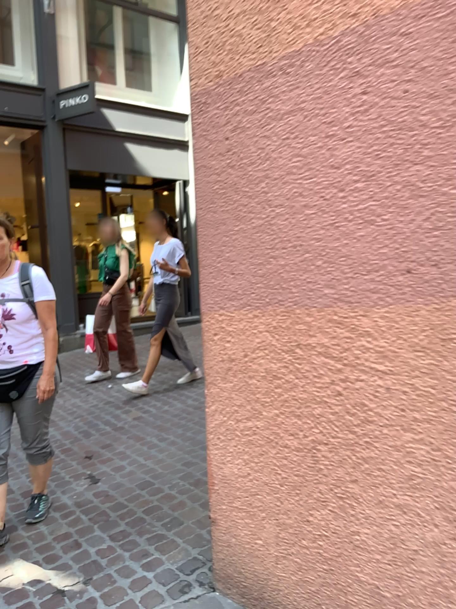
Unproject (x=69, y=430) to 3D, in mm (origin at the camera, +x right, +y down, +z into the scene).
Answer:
(-1203, 959, 3832)

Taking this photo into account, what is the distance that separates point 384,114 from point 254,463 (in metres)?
1.17

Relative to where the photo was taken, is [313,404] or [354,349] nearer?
[354,349]

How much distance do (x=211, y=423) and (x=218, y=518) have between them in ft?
1.17

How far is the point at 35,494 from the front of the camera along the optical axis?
2.70 metres

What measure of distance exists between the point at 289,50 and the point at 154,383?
3.77m

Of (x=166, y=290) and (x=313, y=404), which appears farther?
(x=166, y=290)

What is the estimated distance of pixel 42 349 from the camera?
243cm

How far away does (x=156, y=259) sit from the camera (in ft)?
15.7

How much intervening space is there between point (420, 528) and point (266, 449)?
1.75 ft

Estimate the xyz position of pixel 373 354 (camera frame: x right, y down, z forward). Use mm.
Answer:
(397, 143, 1407)

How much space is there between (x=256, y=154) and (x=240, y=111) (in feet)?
0.52

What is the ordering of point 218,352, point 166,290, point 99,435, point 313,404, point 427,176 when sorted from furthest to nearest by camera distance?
point 166,290 → point 99,435 → point 218,352 → point 313,404 → point 427,176

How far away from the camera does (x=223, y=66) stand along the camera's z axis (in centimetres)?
167

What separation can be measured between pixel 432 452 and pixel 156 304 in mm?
3758

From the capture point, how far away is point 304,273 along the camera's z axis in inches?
60.7

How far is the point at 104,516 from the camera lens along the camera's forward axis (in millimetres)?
2535

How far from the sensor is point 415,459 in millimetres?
1348

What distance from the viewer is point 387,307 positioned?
1.36 meters

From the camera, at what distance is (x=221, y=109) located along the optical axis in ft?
5.57

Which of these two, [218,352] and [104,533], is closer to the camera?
[218,352]

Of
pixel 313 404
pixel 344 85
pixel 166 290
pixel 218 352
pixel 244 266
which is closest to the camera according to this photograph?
pixel 344 85

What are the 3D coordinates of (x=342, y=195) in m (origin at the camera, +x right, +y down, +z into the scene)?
(0.32, -0.30, 1.43)
